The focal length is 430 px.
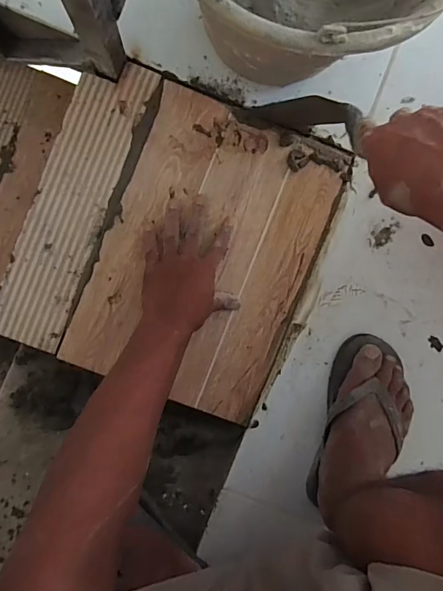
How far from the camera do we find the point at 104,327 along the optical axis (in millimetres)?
567

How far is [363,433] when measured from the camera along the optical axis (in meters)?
0.56

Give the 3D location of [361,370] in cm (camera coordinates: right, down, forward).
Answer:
(18.4, 9.7, 58.6)

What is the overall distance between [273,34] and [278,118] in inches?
7.98

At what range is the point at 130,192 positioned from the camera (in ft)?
1.81

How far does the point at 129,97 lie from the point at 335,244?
34.2 centimetres

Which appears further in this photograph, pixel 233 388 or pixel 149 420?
pixel 233 388

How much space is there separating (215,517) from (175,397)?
0.580ft

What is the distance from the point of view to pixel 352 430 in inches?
22.01

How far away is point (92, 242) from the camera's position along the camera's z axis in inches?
21.85

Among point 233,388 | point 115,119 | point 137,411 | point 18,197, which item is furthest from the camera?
point 18,197

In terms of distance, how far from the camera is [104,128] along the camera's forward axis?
53.9cm

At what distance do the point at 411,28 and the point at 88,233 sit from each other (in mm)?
422

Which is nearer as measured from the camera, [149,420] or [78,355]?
[149,420]

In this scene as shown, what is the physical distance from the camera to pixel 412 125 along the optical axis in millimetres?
353

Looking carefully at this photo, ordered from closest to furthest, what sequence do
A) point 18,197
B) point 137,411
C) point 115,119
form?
point 137,411 < point 115,119 < point 18,197

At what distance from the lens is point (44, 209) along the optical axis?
0.54 m

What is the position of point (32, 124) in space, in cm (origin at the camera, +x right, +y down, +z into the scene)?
(-33.7, -30.5, 71.8)

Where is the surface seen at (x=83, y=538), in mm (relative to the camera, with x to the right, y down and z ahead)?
(-96, 166, 305)

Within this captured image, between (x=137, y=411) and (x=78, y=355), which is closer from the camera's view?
(x=137, y=411)

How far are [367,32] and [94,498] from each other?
1.459ft

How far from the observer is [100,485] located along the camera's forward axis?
0.33 metres

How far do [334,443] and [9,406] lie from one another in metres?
0.46
